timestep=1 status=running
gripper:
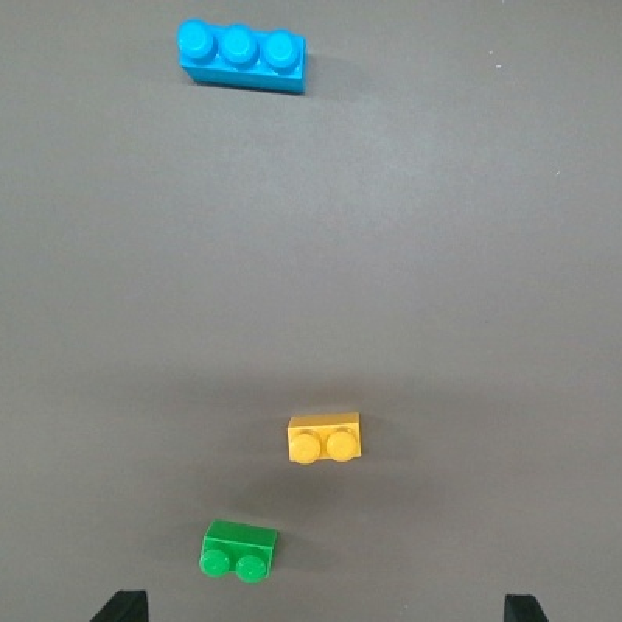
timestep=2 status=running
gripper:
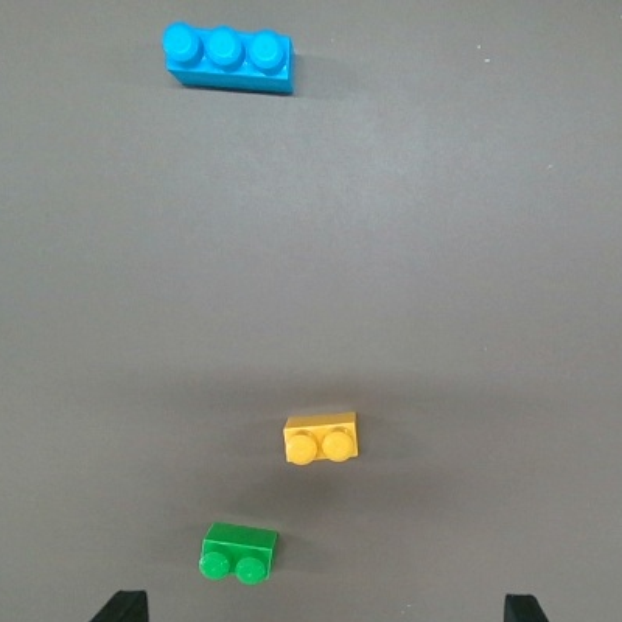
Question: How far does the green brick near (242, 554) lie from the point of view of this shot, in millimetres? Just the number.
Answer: 531

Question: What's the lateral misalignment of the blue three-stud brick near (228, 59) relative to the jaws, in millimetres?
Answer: left 94

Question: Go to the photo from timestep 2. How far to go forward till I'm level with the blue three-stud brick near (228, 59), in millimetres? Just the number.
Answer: 309

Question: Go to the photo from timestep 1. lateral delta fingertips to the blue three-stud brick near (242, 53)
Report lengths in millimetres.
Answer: left 84

